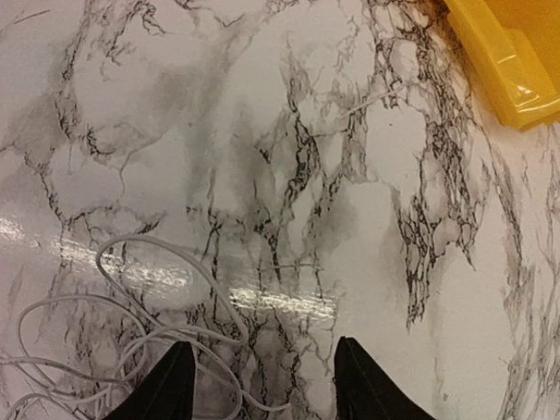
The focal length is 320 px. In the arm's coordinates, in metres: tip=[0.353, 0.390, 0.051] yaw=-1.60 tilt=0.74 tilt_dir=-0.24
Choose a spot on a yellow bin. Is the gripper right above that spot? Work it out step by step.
Yellow bin: pixel (507, 19)
Spot straight below the gripper: (249, 337)
Offset right in the image ~ 0.247 m
Offset up in the image ~ 0.243 m
Image right, in the arm's axes = (cos(yaw), sin(yaw)) = (cos(-1.60), sin(-1.60)) = (-0.029, -1.000)
Image up, in the arm's axes = (-sin(yaw), cos(yaw)) = (1.000, -0.029)
Move = offset right * image right + offset up * image up = 0.247 * (-0.029, -1.000) + 0.243 * (1.000, -0.029) = (0.236, -0.254) m
Target = tip + move = (0.353, 0.390) + (0.236, -0.254) = (0.589, 0.136) m
Length of the move = sqrt(0.236**2 + (-0.254)**2) = 0.347 m
Lined up (within 0.02 m)? 0.347 >= 0.02, so no
